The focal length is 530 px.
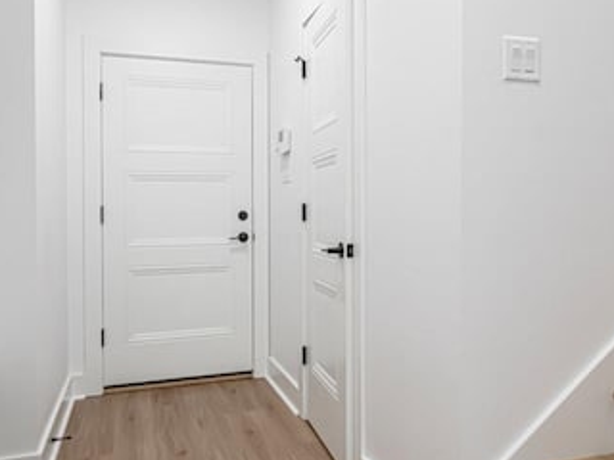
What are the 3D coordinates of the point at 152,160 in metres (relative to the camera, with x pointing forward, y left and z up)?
(3.27, 0.94, 0.44)

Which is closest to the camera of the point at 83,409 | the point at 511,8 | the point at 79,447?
the point at 511,8

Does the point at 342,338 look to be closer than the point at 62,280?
Yes

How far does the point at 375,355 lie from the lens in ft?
6.25

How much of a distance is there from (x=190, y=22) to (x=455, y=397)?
281cm

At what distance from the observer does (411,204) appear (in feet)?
5.28

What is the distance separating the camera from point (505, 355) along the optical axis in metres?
1.39

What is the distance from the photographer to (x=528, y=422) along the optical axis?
1421mm

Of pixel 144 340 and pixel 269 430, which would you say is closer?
pixel 269 430

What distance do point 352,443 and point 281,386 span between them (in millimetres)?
1114

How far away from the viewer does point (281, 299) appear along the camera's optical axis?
324 cm

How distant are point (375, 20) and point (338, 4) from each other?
366 millimetres

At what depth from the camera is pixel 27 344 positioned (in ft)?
7.03

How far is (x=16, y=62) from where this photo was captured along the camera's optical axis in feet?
6.85

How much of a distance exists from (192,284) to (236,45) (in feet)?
5.12

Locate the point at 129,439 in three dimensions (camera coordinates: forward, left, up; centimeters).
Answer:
(256, 83, -99)

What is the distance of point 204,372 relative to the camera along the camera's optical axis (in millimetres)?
3409

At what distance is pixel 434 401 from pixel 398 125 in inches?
33.5

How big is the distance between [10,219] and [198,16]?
1.84m

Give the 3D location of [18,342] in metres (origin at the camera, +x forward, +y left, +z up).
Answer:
(2.13, 1.13, -0.44)

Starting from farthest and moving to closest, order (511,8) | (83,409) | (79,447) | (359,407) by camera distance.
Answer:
(83,409) → (79,447) → (359,407) → (511,8)

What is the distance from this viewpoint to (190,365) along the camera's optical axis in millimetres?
3387

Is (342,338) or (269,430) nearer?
(342,338)
